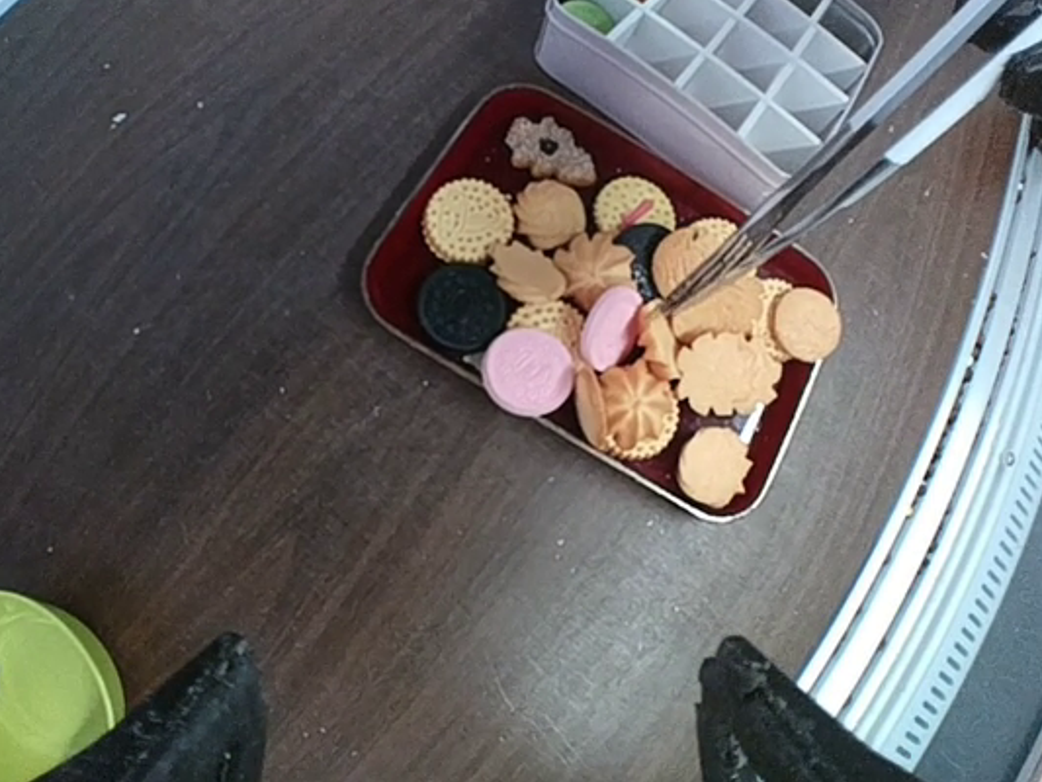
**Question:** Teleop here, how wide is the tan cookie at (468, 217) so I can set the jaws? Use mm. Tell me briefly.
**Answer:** roughly 48 millimeters

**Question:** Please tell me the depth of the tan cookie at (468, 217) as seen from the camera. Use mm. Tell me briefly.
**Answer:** 343 millimeters.

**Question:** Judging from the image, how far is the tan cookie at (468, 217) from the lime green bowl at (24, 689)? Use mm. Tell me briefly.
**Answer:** Around 354 millimeters, point to point.

